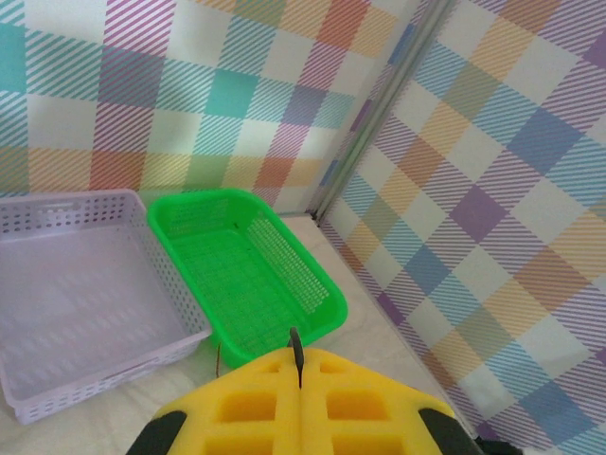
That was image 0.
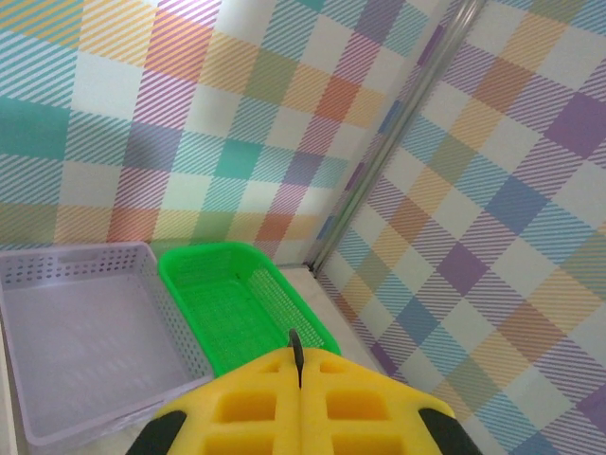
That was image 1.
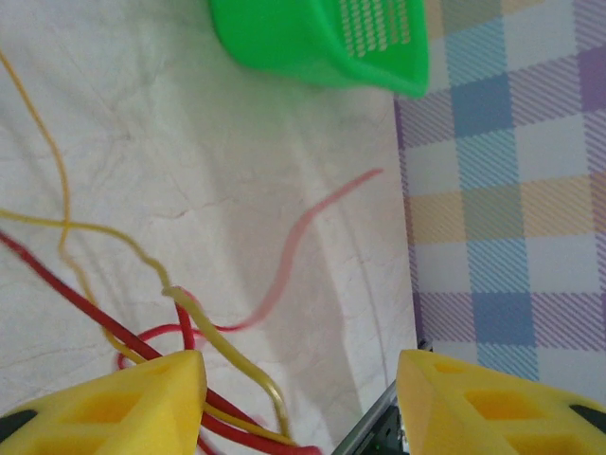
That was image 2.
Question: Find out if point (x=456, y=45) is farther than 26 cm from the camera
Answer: Yes.

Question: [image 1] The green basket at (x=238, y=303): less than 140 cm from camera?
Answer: Yes.

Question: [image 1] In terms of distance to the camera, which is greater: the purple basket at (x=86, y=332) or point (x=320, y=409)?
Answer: purple basket at (x=86, y=332)

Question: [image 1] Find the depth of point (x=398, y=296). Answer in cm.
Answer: 94.4

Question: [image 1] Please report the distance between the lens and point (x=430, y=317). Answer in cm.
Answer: 87.5

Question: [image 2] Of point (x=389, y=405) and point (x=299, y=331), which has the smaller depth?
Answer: point (x=299, y=331)

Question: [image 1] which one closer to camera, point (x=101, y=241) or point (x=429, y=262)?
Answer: point (x=101, y=241)

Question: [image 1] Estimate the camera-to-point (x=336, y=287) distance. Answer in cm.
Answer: 110.9

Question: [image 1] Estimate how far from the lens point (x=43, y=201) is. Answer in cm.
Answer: 61.3

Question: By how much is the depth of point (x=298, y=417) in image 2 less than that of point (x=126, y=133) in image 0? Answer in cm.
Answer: 30.6

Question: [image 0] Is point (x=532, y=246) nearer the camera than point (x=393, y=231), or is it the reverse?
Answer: point (x=532, y=246)

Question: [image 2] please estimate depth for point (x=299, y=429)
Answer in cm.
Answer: 31.6

